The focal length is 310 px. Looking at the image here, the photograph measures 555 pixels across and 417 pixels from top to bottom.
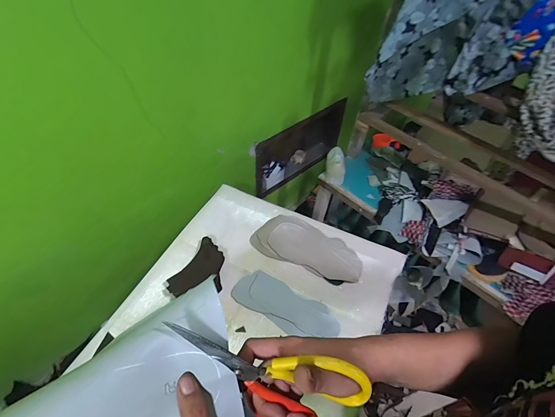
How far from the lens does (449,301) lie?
48.37 inches

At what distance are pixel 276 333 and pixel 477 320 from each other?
2.992 feet

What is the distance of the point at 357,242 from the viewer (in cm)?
89.2

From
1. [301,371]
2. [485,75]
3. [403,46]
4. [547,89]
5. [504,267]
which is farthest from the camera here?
[504,267]

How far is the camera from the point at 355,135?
1224mm

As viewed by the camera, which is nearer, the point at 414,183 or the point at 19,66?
the point at 19,66

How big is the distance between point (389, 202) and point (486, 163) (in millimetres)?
347

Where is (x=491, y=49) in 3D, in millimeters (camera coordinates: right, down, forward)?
(503, -372, 731)

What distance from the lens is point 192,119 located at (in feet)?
3.927

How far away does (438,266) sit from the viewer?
1.042m

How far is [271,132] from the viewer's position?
4.903ft

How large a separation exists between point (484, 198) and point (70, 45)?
1338 millimetres

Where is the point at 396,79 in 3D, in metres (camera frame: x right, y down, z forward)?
(0.356, -0.386, 0.933)

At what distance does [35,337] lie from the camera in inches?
45.75

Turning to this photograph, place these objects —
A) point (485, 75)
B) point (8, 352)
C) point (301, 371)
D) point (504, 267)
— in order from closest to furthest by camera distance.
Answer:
point (301, 371) < point (485, 75) < point (504, 267) < point (8, 352)

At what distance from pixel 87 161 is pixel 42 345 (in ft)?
2.574

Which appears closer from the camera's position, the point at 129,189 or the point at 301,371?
the point at 301,371

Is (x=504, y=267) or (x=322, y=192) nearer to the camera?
(x=504, y=267)

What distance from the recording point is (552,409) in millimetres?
211

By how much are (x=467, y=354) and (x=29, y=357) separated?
4.814 ft

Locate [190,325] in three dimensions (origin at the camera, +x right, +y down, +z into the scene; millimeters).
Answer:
(-85, 114, 304)

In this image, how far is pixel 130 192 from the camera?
1.121 meters

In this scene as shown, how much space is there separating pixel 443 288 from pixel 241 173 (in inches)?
35.63
